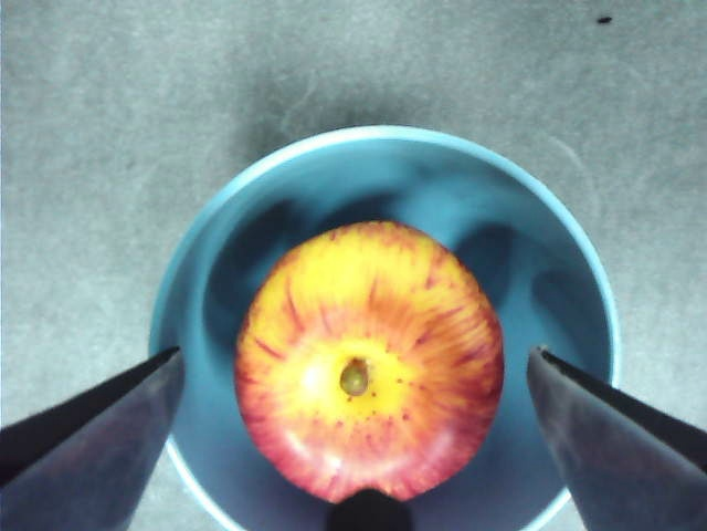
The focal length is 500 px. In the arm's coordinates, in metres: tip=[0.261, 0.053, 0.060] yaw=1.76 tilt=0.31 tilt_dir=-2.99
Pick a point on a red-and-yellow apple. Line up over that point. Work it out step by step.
Red-and-yellow apple: pixel (370, 377)
Where the gripper would land: (361, 360)
Offset right in the image ≈ 0.002 m
Offset up in the image ≈ -0.001 m
Image right, in the arm's axes = (cos(yaw), sin(yaw)) = (cos(1.76), sin(1.76)) = (-0.188, 0.982)
Image up, in the arm's axes = (-sin(yaw), cos(yaw)) = (-0.982, -0.188)
Move = offset right · image right + offset up · image up = 0.002 · (-0.188, 0.982) + (-0.001) · (-0.982, -0.188) = (0.001, 0.002) m
Goal = tip + move = (0.261, 0.053) + (0.001, 0.002) = (0.262, 0.055) m
Distance to move = √(0.001² + 0.002²) = 0.002 m
Lined up already (within 0.02 m)? 0.002 < 0.02, so yes
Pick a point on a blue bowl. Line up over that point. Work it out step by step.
Blue bowl: pixel (530, 278)
Where the gripper would land: (361, 360)
Offset right in the image ≈ 0.053 m
Offset up in the image ≈ 0.020 m
Image right, in the arm's axes = (cos(yaw), sin(yaw)) = (cos(1.76), sin(1.76)) = (-0.188, 0.982)
Image up, in the arm's axes = (-sin(yaw), cos(yaw)) = (-0.982, -0.188)
Move = offset right · image right + offset up · image up = 0.053 · (-0.188, 0.982) + 0.020 · (-0.982, -0.188) = (-0.030, 0.048) m
Goal = tip + move = (0.261, 0.053) + (-0.030, 0.048) = (0.231, 0.101) m
Distance to move = √((-0.030)² + 0.048²) = 0.057 m
Lined up already (within 0.02 m)? 0.057 ≥ 0.02, so no
